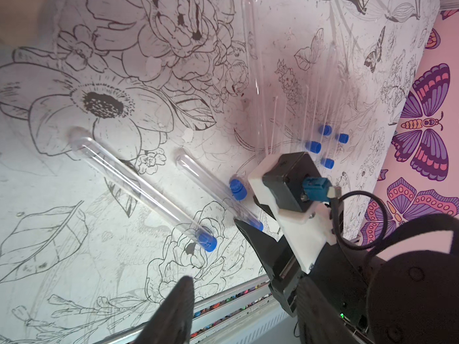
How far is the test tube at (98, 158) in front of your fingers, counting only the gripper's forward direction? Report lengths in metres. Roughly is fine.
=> The test tube at (98, 158) is 0.08 metres ahead.
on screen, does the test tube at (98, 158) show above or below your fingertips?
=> The test tube at (98, 158) appears above the fingertips in the image.
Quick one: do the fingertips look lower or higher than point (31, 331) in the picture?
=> The fingertips are higher in the picture.
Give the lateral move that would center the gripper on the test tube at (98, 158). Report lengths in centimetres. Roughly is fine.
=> Around 10 centimetres to the left.
